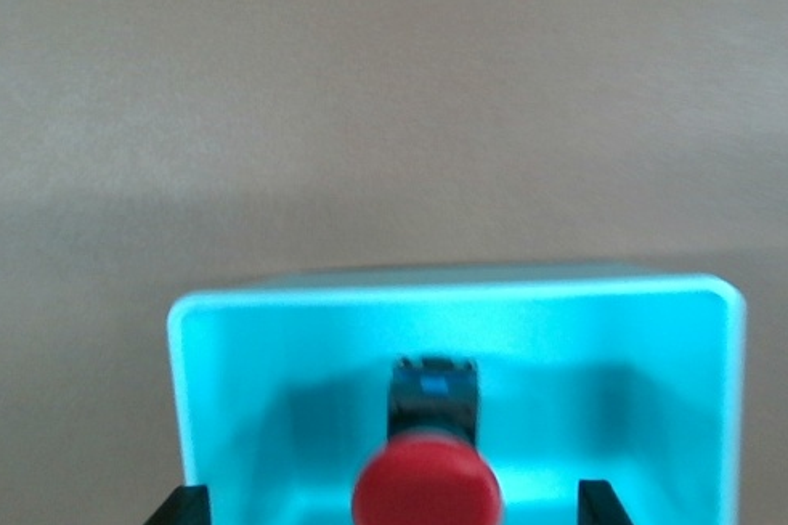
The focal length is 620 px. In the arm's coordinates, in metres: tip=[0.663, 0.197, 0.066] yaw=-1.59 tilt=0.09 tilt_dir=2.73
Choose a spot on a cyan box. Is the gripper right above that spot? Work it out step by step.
Cyan box: pixel (225, 402)
Spot straight below the gripper: (397, 497)
Error right in the image ≈ -0.051 m
Error up in the image ≈ 0.019 m
Image right, in the arm's axes = (cos(yaw), sin(yaw)) = (cos(-1.59), sin(-1.59)) = (-0.019, -1.000)
Image up, in the arm's axes = (-sin(yaw), cos(yaw)) = (1.000, -0.019)
Move = error right · image right + error up · image up = -0.051 · (-0.019, -1.000) + 0.019 · (1.000, -0.019) = (0.020, 0.051) m
New position = tip + move = (0.663, 0.197) + (0.020, 0.051) = (0.683, 0.248) m
Distance to move = √(0.020² + 0.051²) = 0.055 m
Lined up (within 0.02 m)? 0.055 ≥ 0.02, so no
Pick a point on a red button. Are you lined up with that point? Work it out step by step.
Red button: pixel (427, 511)
Spot straight below the gripper: (397, 497)
Error right in the image ≈ 0.009 m
Error up in the image ≈ 0.002 m
Image right, in the arm's axes = (cos(yaw), sin(yaw)) = (cos(-1.59), sin(-1.59)) = (-0.019, -1.000)
Image up, in the arm's axes = (-sin(yaw), cos(yaw)) = (1.000, -0.019)
Move = error right · image right + error up · image up = 0.009 · (-0.019, -1.000) + 0.002 · (1.000, -0.019) = (0.002, -0.009) m
New position = tip + move = (0.663, 0.197) + (0.002, -0.009) = (0.665, 0.188) m
Distance to move = √(0.002² + (-0.009)²) = 0.009 m
Lined up (within 0.02 m)? 0.009 < 0.02, so yes
